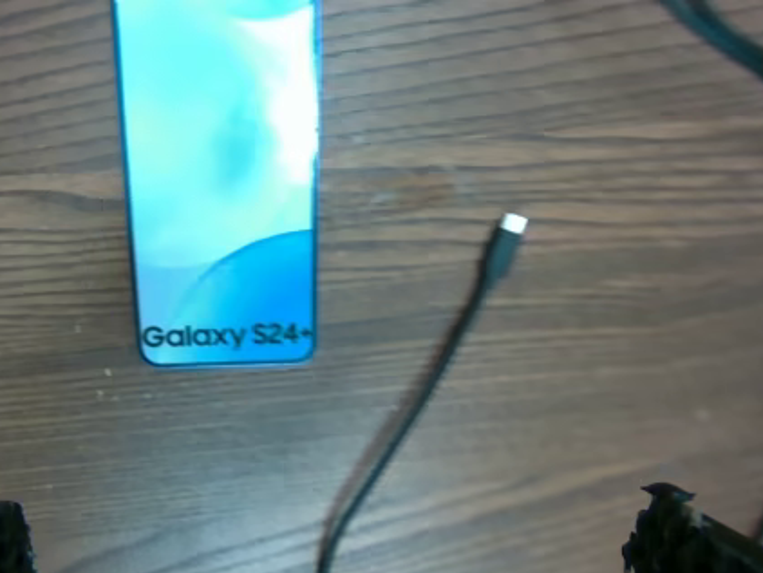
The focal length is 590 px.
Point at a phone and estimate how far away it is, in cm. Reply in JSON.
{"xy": [217, 56], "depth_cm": 22.0}
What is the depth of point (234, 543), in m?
0.28
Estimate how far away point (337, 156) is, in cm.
24.1
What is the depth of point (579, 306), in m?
0.27
